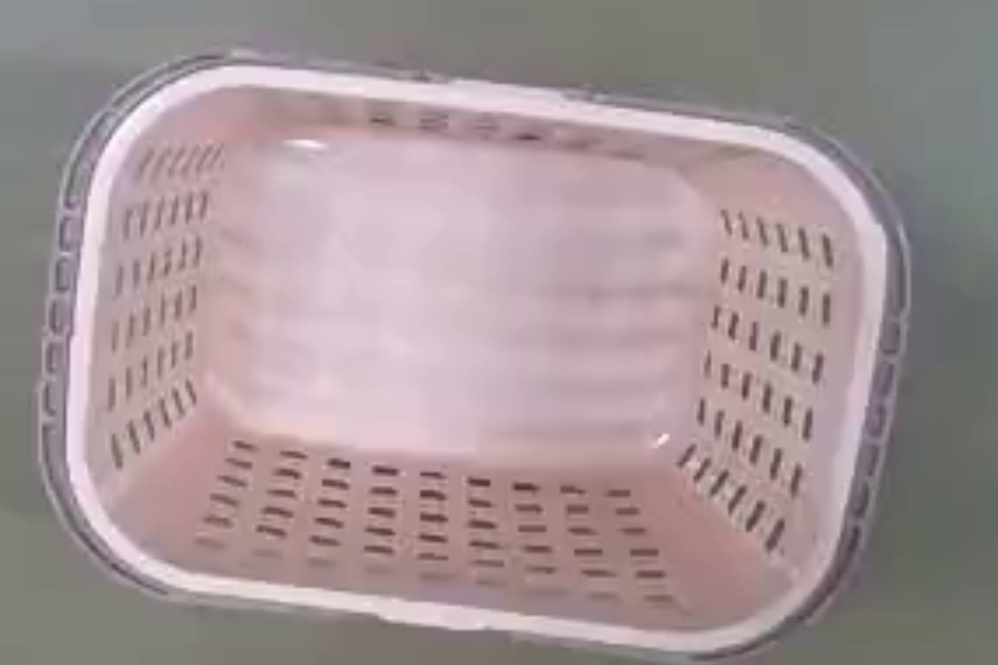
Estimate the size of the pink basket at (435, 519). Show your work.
Actual span ≈ 30.2 cm
Opposite edges: (46, 303), (890, 408)
Apparent span = sqrt((890 - 46)^2 + (408 - 303)^2) = 851 px
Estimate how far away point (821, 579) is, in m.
0.49
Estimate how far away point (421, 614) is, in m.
0.50
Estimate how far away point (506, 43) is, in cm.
63.5
